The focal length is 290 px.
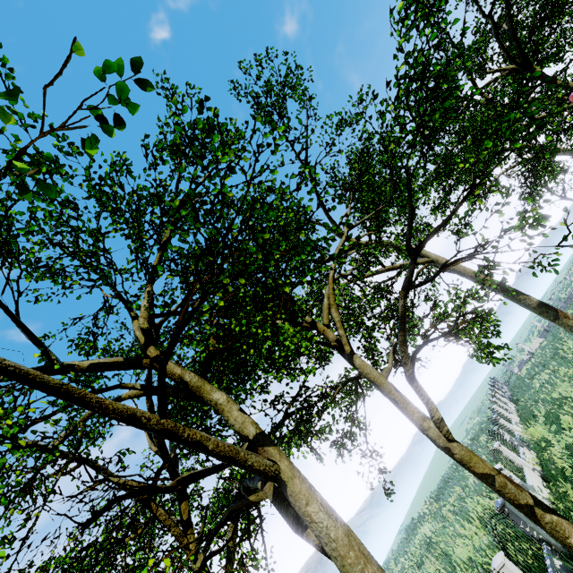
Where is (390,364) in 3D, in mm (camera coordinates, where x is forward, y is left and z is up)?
(9484, -3453, -2593)

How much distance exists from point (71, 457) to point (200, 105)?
387 inches

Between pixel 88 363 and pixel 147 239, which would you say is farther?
pixel 147 239

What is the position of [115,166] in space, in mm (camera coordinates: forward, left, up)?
(7566, 4528, 3157)

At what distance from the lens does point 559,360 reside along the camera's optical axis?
23812 mm

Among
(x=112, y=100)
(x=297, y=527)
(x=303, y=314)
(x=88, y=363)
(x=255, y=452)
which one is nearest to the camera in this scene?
(x=112, y=100)

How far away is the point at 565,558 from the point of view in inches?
319

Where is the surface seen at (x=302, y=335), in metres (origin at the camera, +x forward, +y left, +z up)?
(8.55, -0.47, -1.46)

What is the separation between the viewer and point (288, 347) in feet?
22.5

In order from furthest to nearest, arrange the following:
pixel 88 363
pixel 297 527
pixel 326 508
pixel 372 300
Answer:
1. pixel 372 300
2. pixel 88 363
3. pixel 297 527
4. pixel 326 508

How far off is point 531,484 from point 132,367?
56.3 feet

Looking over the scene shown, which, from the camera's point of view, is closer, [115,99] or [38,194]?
[115,99]

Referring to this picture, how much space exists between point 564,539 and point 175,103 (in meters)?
11.7

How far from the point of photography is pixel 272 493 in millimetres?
6043

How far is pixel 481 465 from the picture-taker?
732cm

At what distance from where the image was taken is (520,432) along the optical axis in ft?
64.0

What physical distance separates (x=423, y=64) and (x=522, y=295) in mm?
21583

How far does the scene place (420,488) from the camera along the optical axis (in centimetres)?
6372

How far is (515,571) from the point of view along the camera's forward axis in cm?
732

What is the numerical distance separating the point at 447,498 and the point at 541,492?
20966 mm

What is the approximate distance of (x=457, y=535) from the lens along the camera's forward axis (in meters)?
18.2

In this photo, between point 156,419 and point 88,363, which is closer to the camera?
point 156,419

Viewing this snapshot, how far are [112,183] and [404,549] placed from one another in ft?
151
